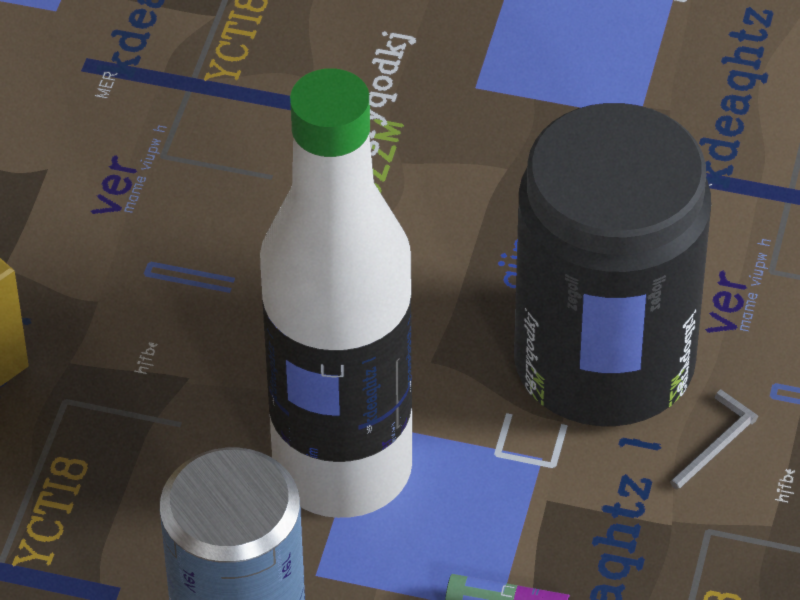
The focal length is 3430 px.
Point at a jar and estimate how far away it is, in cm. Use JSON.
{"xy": [610, 264], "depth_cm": 139.5}
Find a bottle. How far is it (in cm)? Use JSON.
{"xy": [337, 311], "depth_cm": 134.7}
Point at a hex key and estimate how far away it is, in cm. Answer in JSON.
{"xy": [720, 441], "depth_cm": 147.2}
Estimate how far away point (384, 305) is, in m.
1.355
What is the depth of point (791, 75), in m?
1.613
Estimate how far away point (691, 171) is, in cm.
140.2
